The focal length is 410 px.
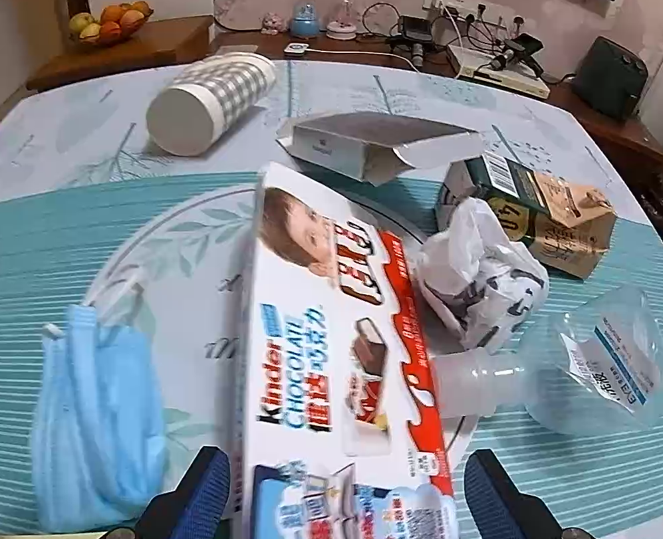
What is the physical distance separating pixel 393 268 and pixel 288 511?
0.129 metres

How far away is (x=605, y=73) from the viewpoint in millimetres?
1229

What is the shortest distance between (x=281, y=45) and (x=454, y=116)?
3.611 ft

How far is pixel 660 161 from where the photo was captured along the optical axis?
49.63 inches

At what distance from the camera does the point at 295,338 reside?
147mm

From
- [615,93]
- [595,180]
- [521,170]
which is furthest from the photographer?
[615,93]

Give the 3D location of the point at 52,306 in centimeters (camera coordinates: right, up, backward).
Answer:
(-15.7, -1.3, -19.4)

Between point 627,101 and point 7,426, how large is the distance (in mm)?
1887

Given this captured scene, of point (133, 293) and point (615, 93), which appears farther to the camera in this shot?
point (615, 93)

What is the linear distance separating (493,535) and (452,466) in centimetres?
7.5

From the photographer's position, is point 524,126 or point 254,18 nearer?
point 524,126

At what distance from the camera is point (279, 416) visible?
4.93 inches

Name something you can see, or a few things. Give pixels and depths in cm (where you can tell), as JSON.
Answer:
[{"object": "open silver box", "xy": [375, 146]}, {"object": "clear plastic bottle", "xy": [582, 364]}, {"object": "crumpled white wrapper", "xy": [482, 277], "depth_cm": 17.4}, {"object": "white Kinder chocolate box", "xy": [348, 390], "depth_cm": 14.5}, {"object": "green-brown carton", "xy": [535, 210], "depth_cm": 20.3}, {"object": "mask", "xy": [94, 424]}]

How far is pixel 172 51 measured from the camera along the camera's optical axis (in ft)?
3.038

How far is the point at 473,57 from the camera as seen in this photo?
1.253 metres

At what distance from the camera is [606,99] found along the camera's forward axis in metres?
1.274

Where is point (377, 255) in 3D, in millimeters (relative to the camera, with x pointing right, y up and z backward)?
(23, 7, -205)

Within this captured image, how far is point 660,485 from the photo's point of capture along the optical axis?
14.5cm
